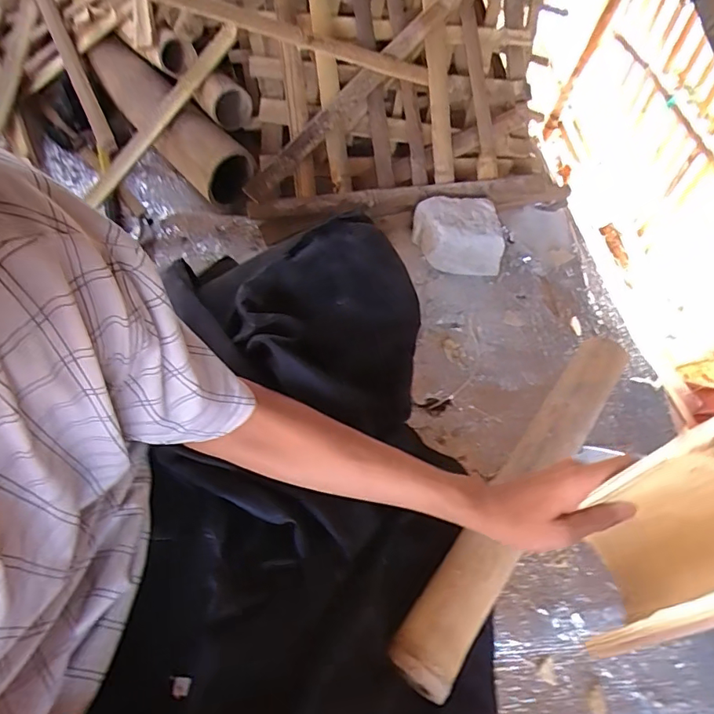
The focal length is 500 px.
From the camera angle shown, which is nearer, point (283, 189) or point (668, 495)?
point (668, 495)

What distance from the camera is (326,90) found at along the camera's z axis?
2.981 feet

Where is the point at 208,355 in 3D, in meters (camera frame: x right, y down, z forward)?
(-0.118, -0.002, 0.399)

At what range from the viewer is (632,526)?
1.478 ft

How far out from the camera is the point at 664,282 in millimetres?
1683

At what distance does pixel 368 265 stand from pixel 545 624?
476 millimetres

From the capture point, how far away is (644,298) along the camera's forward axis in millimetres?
1571

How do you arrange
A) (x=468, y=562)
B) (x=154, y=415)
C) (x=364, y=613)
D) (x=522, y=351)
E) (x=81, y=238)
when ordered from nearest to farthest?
(x=81, y=238)
(x=154, y=415)
(x=364, y=613)
(x=468, y=562)
(x=522, y=351)

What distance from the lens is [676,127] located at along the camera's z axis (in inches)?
62.92

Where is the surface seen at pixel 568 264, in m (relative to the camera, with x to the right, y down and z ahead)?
(0.374, -0.163, 0.887)

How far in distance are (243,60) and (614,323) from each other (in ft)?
2.671

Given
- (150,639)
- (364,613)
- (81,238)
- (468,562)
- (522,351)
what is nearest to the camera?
(81,238)

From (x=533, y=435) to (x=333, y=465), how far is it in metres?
0.309

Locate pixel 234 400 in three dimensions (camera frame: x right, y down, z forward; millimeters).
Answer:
(-104, 37, 429)

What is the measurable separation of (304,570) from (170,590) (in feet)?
0.389

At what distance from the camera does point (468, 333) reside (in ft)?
2.599

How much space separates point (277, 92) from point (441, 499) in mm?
725

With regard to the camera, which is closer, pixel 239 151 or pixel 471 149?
pixel 239 151

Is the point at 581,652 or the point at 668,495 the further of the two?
the point at 581,652

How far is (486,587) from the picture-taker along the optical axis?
1.777 feet

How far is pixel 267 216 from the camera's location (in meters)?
0.836

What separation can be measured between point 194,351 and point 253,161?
0.527 m

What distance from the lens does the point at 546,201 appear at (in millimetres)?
963
